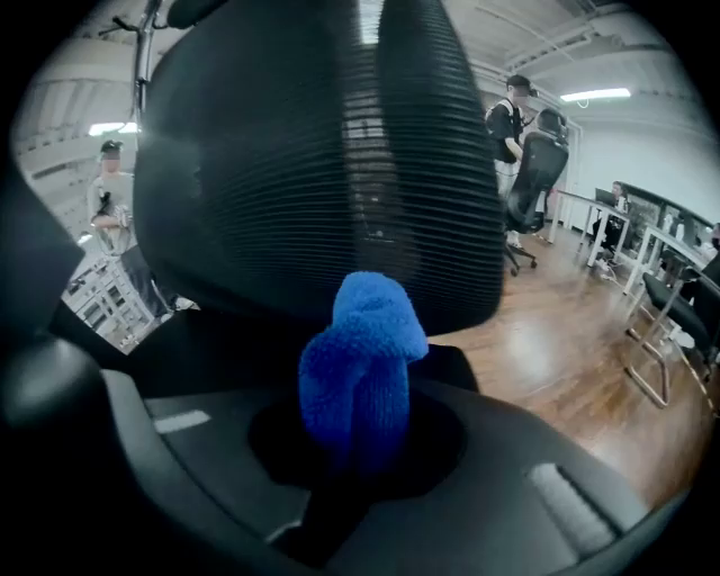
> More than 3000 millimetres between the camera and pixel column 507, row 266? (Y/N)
N.
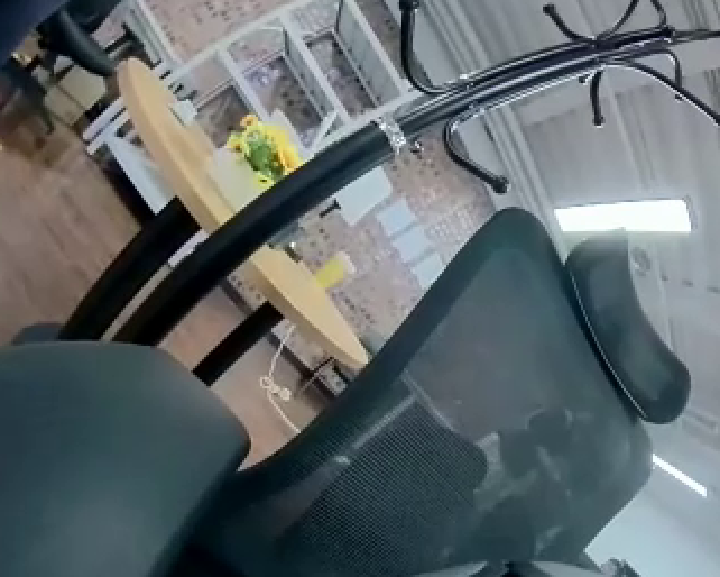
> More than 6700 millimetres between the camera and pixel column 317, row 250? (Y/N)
N.
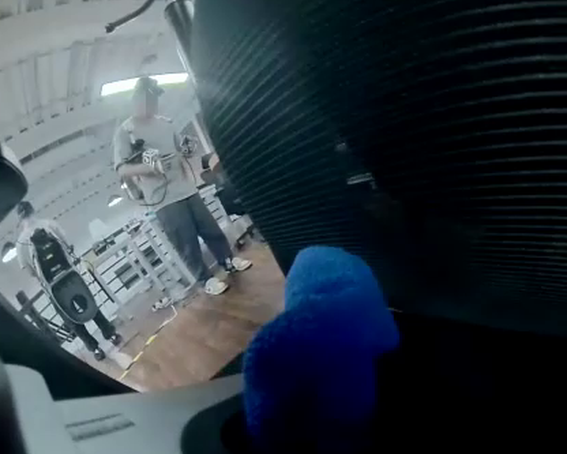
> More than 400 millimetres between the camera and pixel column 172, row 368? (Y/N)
Y.
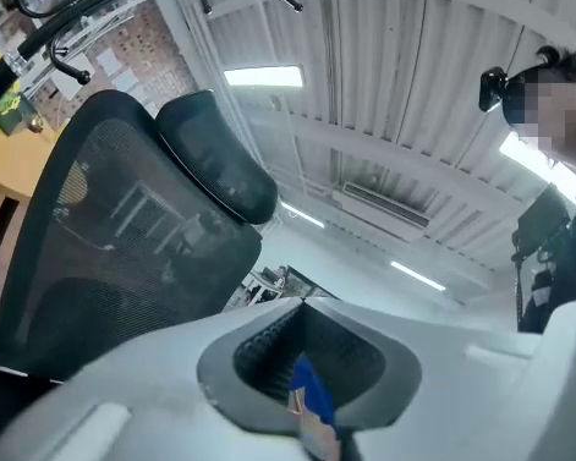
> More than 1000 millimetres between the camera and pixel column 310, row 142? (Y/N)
Y.
